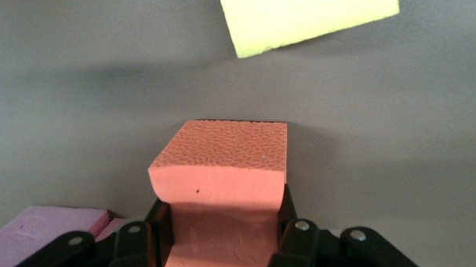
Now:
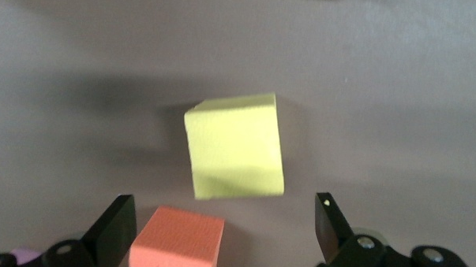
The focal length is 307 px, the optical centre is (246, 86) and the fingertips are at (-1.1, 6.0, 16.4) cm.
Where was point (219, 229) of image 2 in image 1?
[282, 133]
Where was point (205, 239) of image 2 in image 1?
[264, 144]
